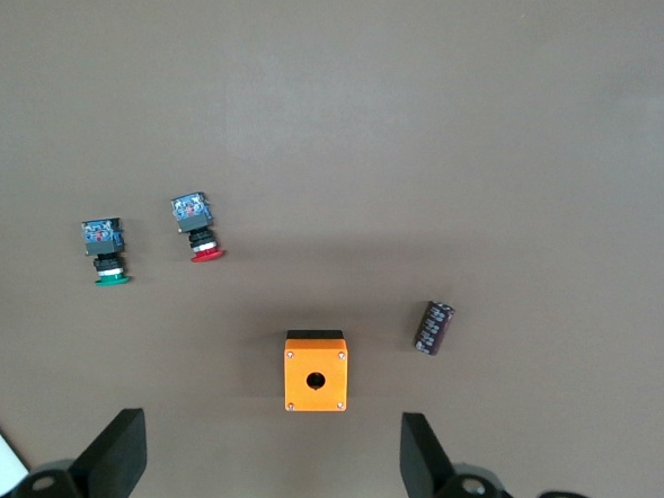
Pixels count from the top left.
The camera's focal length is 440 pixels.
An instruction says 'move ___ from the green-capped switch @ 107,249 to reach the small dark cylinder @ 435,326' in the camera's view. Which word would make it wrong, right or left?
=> left
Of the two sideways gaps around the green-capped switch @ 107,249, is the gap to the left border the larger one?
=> no
